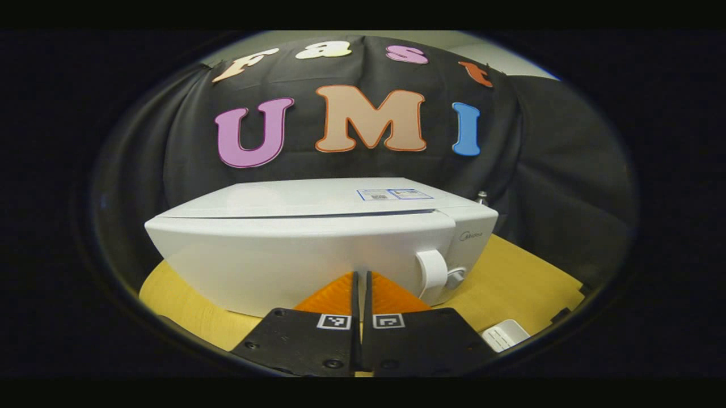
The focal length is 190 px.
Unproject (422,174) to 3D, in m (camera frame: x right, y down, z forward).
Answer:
(0.216, -0.133, 0.616)

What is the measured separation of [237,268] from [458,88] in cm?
84.8

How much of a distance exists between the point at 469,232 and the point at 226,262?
9.52 inches

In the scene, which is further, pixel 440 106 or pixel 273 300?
pixel 440 106

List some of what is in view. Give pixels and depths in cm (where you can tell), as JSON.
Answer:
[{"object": "wooden table", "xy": [527, 272]}, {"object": "white microwave", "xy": [317, 243], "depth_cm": 12.7}, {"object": "white handle", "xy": [432, 271], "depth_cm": 13.4}]

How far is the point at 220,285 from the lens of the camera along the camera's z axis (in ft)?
0.452

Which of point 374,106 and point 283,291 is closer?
point 283,291

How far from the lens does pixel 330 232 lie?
4.97 inches

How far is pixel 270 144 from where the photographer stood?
483mm

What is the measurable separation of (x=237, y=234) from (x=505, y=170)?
0.968 metres

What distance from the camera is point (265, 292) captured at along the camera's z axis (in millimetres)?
146

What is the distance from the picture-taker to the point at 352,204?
0.602 feet

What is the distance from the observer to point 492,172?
0.637 meters

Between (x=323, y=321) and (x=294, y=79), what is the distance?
657 millimetres

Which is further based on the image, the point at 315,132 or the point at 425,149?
the point at 425,149

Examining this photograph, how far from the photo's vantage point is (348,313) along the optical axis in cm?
8.2

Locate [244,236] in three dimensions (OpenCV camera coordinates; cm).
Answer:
(-9.0, 2.6, 11.5)

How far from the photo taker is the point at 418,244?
0.142 metres
